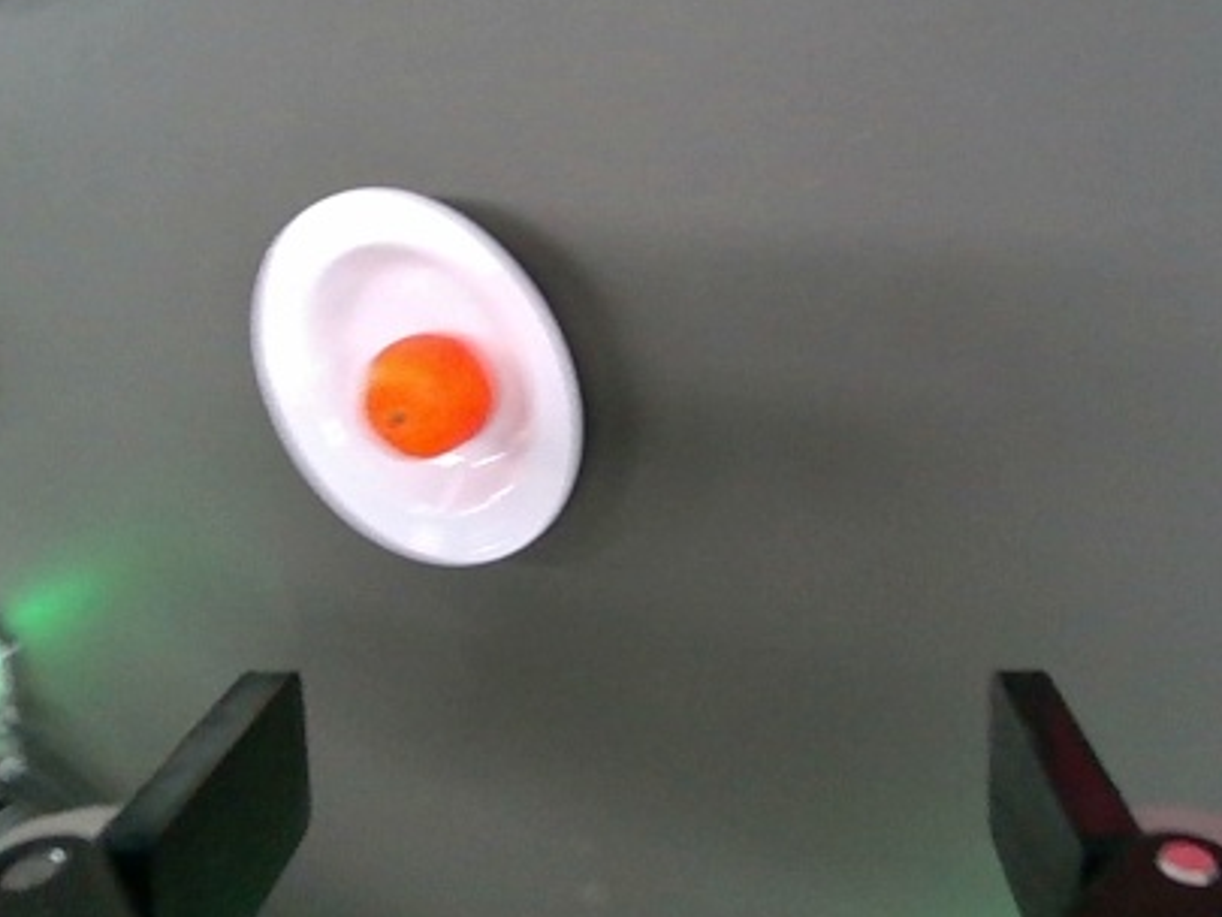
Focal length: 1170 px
Prompt: Is the 10cm opening of the gripper too small for the orange near <429, 387>? Answer yes or no.
Response: no

Prompt: hey, quick one: which side does the pale plate near <375, 266> need to scoot toward to be centred horizontally in the picture?
Response: right

